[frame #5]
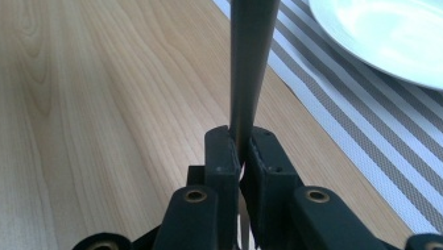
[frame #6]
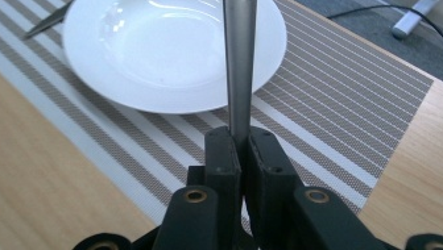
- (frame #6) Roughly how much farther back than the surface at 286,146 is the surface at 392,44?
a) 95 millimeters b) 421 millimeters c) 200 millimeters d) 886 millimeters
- d
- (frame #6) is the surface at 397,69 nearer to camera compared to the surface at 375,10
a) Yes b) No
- a
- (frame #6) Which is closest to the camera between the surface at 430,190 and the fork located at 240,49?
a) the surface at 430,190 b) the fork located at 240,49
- b
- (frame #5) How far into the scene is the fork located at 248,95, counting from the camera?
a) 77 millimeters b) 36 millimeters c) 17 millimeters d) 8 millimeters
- a
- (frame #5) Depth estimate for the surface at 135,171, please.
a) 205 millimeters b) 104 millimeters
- a
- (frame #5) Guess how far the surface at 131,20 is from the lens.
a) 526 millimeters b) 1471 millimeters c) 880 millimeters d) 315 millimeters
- d
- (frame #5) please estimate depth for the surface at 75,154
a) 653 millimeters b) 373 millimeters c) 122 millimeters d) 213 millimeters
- d
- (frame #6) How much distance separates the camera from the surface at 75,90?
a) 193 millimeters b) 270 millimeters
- b
